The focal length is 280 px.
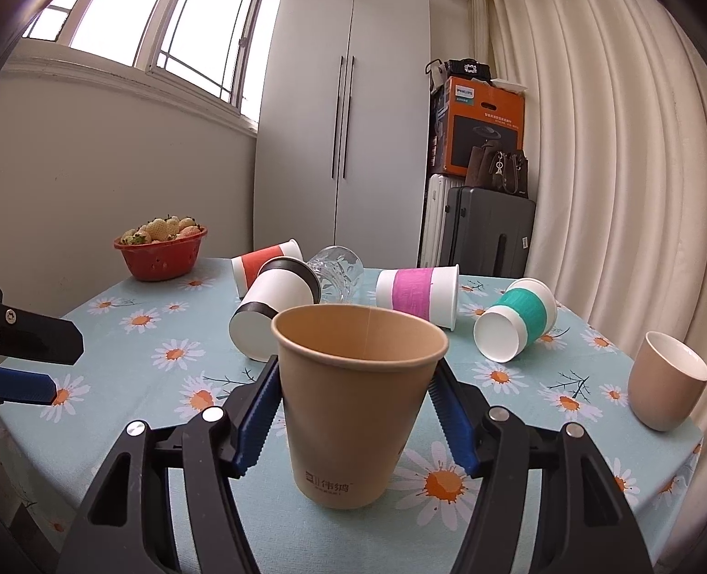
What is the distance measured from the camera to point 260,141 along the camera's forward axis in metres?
1.441

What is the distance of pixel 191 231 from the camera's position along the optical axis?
44.4 cm

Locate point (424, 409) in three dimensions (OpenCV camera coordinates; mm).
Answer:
(53, 92, 191)

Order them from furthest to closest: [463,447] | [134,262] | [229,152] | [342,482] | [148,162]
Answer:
[229,152], [148,162], [134,262], [342,482], [463,447]

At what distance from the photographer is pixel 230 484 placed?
0.116m

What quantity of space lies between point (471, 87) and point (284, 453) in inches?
61.70

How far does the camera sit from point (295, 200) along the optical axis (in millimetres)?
1565

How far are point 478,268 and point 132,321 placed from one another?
1211 millimetres

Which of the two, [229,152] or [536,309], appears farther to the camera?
[229,152]

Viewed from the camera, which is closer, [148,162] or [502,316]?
[502,316]

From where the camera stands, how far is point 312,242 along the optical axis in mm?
1651

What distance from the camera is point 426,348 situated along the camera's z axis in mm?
115

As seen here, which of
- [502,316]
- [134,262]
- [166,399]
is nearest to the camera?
[166,399]

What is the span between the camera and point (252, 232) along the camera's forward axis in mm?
1672

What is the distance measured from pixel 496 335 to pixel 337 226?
4.745ft

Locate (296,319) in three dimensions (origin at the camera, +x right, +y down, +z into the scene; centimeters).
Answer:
(-2.6, 1.5, 12.5)

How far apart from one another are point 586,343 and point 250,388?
40.3 cm

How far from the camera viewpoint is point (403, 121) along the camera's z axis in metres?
1.395

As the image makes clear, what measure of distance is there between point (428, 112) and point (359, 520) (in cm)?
175.7

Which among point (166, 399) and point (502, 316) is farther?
point (502, 316)

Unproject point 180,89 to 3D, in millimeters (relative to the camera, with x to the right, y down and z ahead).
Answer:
(-622, -712, 670)

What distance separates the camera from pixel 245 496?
0.363 ft

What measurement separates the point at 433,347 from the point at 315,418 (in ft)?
0.179
